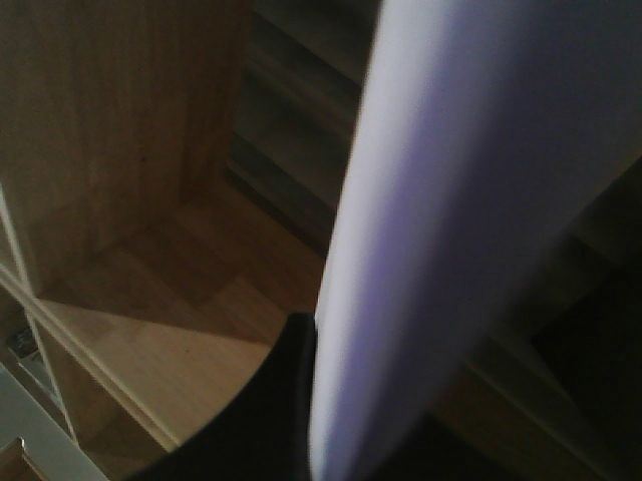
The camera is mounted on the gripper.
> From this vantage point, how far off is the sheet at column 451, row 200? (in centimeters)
Depth: 4 centimeters.
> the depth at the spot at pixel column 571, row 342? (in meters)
Looks like 0.54 meters.
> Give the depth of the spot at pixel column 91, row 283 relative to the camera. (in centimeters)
58 centimeters from the camera.
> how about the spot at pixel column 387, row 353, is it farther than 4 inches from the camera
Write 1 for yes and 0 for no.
0
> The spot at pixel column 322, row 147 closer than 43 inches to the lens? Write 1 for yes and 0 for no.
1
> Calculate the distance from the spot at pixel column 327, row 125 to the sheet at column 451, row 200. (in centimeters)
The distance is about 66 centimeters.
